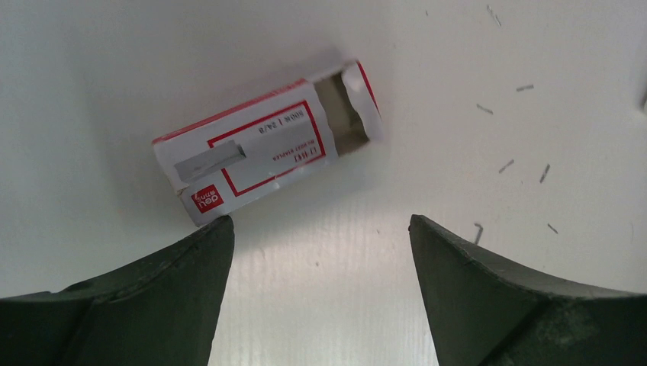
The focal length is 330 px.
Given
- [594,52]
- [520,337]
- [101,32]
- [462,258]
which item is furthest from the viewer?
[594,52]

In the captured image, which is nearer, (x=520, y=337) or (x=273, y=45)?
(x=520, y=337)

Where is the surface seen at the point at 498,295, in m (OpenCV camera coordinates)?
(0.039, 0.025, 0.075)

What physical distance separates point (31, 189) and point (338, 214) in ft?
0.420

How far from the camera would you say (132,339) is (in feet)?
0.232

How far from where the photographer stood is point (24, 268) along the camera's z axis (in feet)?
0.427

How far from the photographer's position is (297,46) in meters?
0.144

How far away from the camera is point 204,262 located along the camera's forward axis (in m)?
0.113

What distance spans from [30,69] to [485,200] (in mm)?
225

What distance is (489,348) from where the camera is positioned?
79 mm

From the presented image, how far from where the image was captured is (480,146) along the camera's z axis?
0.188 m

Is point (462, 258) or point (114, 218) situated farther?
point (114, 218)

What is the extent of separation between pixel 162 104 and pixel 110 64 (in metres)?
0.022

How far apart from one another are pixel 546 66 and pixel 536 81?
0.011m

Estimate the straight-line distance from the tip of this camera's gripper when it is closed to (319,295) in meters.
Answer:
0.050

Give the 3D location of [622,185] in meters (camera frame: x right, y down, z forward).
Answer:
(0.217, 0.000, 0.238)

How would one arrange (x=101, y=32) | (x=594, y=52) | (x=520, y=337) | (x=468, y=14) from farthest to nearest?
(x=594, y=52)
(x=468, y=14)
(x=101, y=32)
(x=520, y=337)

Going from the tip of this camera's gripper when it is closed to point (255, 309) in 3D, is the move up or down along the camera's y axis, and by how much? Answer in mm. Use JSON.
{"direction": "down", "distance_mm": 46}

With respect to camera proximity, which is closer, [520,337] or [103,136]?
[520,337]

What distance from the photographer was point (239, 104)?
142 millimetres

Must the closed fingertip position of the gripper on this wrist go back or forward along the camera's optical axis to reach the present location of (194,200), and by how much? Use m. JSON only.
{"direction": "back", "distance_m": 0.020}

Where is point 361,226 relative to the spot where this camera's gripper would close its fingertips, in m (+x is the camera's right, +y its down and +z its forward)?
(0.021, 0.005, 0.026)

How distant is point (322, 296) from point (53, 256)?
12.2cm

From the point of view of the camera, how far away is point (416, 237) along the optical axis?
0.141 m

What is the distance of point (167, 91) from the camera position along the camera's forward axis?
0.434 ft

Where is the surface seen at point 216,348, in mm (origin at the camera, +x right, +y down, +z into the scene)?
(-55, 82, 165)
